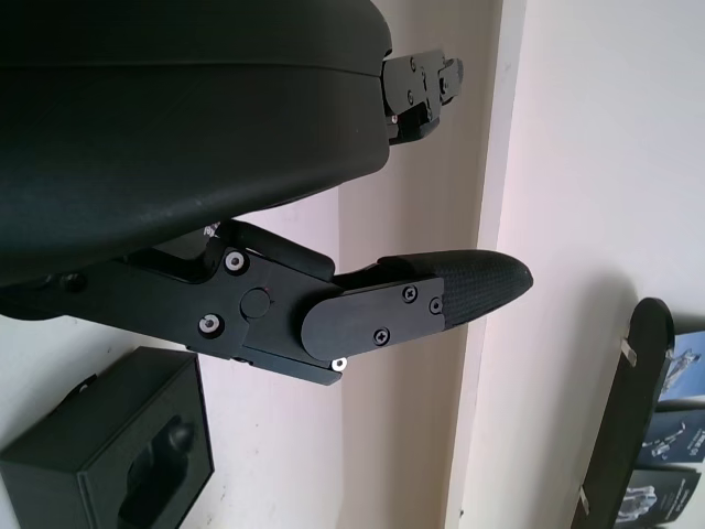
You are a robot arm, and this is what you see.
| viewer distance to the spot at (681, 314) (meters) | 0.64 |
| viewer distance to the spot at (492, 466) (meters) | 0.78 |
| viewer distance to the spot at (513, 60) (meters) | 0.51 |
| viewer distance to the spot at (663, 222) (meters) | 0.60 |
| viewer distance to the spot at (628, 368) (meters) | 0.66 |
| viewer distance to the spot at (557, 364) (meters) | 0.70 |
